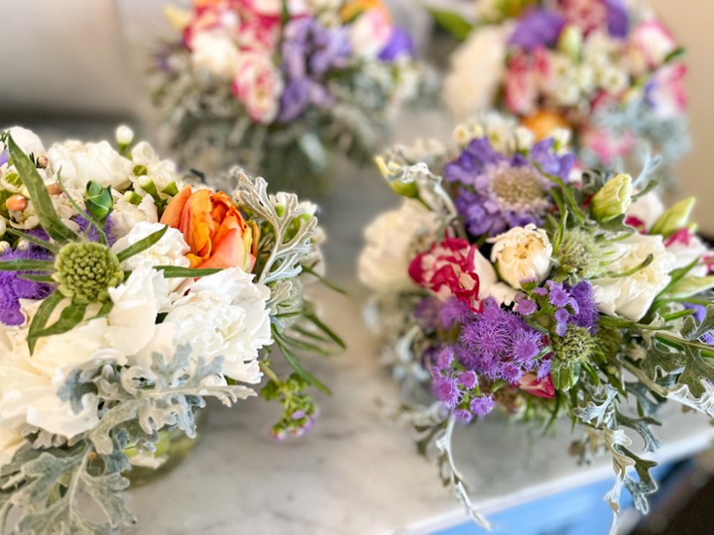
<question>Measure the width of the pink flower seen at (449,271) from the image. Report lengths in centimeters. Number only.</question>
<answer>4</answer>
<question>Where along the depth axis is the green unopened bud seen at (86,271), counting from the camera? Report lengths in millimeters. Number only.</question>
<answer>412</answer>
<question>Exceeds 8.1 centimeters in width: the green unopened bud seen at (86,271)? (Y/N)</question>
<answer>N</answer>
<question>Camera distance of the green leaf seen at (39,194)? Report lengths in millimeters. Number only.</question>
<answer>422</answer>
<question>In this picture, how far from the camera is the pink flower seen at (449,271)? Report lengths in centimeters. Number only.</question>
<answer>52</answer>
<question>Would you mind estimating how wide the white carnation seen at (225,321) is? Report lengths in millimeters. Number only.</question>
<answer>59</answer>
